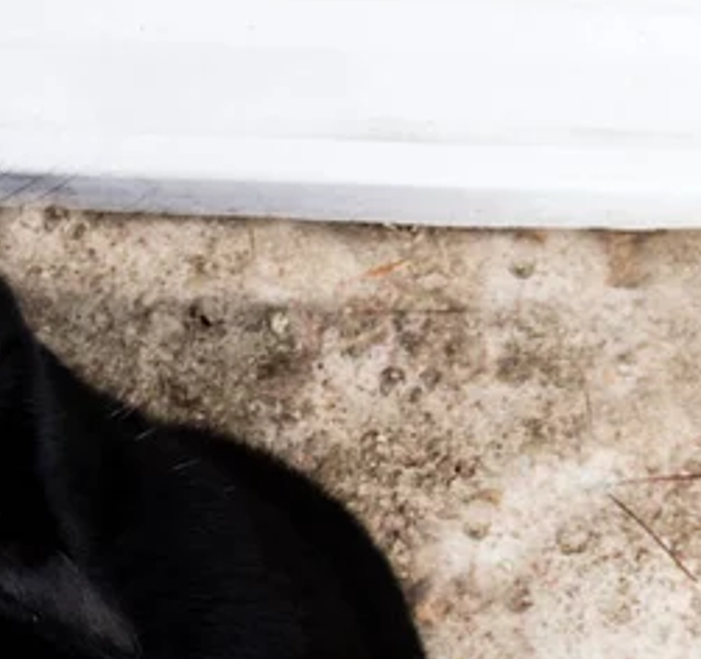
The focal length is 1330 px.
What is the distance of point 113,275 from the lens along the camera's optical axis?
6.71 ft

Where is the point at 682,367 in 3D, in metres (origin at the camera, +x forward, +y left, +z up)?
(2.09, -0.50, -0.06)

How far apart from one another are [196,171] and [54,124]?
0.24 metres

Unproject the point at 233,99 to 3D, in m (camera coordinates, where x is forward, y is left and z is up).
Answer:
(1.64, 0.15, 0.28)

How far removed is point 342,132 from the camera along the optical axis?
1.74 m

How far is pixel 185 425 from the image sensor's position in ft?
6.51

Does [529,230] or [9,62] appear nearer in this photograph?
[9,62]

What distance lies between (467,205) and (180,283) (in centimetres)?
45

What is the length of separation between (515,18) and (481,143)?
0.30m

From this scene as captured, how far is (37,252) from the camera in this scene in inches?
79.8

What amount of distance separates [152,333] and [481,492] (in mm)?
562

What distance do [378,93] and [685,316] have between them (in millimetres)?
713

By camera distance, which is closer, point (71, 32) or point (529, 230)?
point (71, 32)

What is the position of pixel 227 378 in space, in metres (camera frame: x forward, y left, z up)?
(2.04, 0.19, -0.08)

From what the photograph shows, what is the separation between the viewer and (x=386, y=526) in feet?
6.66

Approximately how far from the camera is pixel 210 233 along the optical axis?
206 cm

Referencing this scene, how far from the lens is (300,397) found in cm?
205

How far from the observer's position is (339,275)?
2.08 meters

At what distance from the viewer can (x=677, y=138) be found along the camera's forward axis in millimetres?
1756

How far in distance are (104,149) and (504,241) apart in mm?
655
